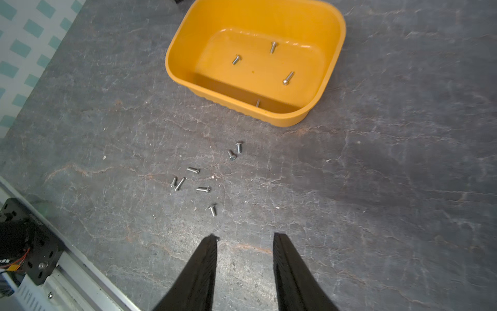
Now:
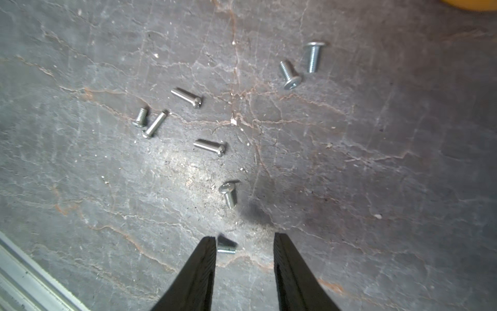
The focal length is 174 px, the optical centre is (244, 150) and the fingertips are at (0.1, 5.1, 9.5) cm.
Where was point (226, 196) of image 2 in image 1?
[211, 211]
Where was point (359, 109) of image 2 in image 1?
[260, 163]
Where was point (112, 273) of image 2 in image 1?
[153, 274]
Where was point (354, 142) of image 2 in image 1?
[261, 176]
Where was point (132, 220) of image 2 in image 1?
[166, 236]
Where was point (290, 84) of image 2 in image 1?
[232, 158]
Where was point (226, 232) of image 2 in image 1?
[213, 231]
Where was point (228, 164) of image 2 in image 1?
[211, 196]
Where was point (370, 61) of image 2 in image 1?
[259, 146]
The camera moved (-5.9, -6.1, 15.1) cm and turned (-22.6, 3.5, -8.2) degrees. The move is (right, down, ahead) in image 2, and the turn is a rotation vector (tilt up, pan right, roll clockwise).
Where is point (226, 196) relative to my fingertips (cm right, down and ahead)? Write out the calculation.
Match in image 1: (211, 211)
Lens distortion: small, but non-square pixels can throw off triangulation
Depth ≈ 12.4 cm
Right of the camera ≈ -1.3 cm
Down from the camera ≈ 3.0 cm
From the fingertips = (right, down, depth) − fingertips = (-1.3, 3.0, 12.4) − (0.1, 5.1, 9.5) = (-1.4, -2.1, 2.9) cm
Would the fingertips close on that exact spot? no
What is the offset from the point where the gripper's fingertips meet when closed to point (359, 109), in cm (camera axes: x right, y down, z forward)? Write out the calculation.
Match in image 1: (260, 163)
Lens distortion: small
Corrected for the turn = (260, 163) rotated by (22.6, -3.5, 8.2) degrees = (253, 94)
Disparity in x = 253 − 359 = -106 px
Pixels from centre = 253 − 244 = 9 px
Depth = (focal length × move right − pixels from centre × move ahead) / disparity = (174 × (-5.9) − 9 × 15.1) / (-106) = (-1026.6 − 135.9) / (-106) = -1162.5 / (-106) = 11.0 cm
Right of the camera ≈ 7.3 cm
Down from the camera ≈ -2.4 cm
From the fingertips = (right, down, depth) − fingertips = (7.3, -2.4, 11.0) − (0.1, 5.1, 9.5) = (7.2, -7.5, 1.5) cm
Would the fingertips close on that exact spot? no
